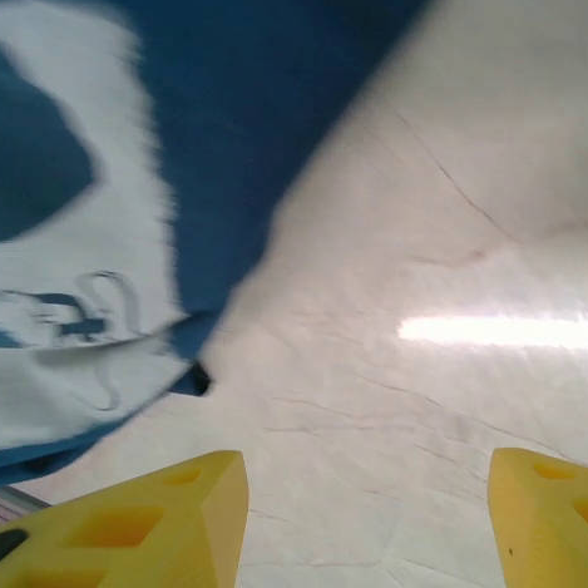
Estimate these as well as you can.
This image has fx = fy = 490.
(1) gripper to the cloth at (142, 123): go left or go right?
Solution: left
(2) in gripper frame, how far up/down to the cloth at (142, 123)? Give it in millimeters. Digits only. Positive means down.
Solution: -55
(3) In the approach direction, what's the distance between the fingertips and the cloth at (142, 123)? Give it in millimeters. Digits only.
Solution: 62
